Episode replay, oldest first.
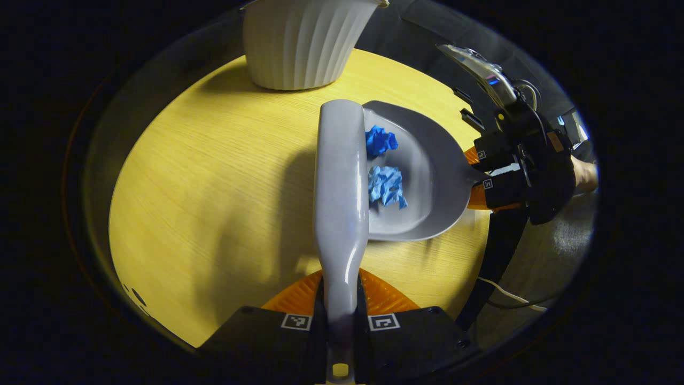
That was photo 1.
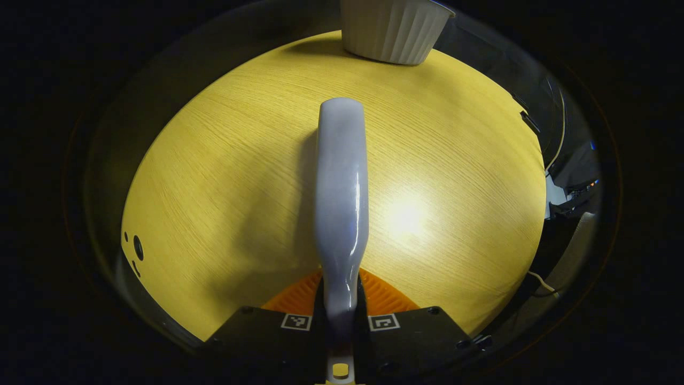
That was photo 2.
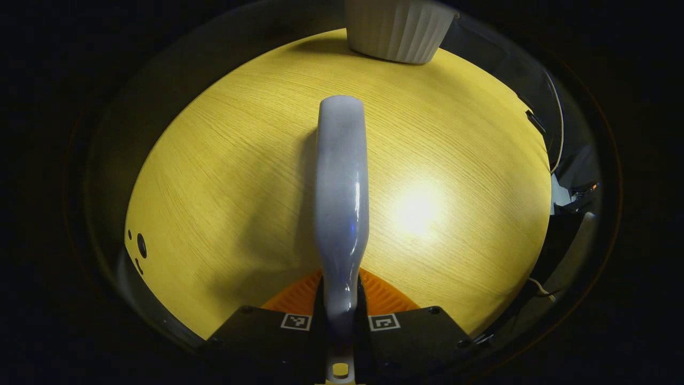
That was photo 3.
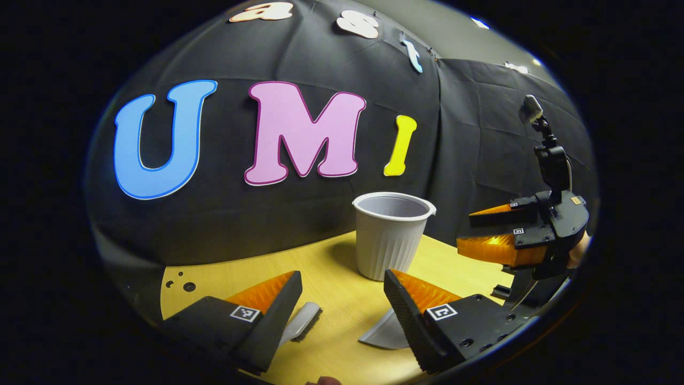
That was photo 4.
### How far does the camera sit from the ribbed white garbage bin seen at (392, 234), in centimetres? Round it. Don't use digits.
thirty-eight centimetres

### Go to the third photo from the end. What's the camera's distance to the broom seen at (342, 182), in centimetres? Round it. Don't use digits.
ten centimetres

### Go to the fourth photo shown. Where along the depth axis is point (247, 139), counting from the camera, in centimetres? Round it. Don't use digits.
thirty-six centimetres

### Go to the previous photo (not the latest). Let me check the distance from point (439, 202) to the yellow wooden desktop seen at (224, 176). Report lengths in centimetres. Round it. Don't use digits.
twenty-two centimetres

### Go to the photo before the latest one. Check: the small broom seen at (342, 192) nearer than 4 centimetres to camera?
no

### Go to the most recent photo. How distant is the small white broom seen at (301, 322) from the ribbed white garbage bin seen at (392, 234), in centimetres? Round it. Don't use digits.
thirty-one centimetres

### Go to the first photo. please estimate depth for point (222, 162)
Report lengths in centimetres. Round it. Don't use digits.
eighteen centimetres

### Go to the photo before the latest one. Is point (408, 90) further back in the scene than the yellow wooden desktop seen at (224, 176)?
yes

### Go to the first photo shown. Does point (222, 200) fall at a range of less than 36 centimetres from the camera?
yes

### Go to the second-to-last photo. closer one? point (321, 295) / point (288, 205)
point (321, 295)

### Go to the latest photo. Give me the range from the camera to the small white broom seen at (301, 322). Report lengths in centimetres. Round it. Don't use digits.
twenty-six centimetres

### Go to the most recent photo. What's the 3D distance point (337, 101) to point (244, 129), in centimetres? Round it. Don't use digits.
twenty-nine centimetres

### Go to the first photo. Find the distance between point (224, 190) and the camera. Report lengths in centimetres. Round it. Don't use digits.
seventeen centimetres

